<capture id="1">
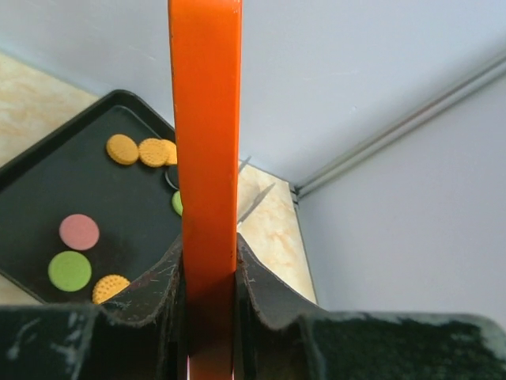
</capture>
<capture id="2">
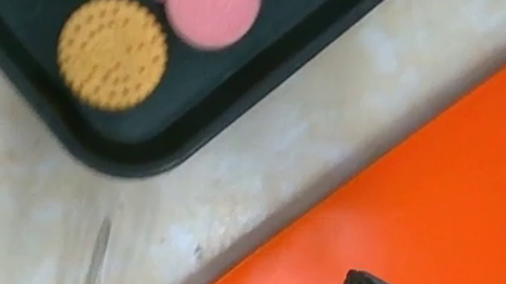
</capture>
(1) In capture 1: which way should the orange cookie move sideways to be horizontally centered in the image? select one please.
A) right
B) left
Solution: A
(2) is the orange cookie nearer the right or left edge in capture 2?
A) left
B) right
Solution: A
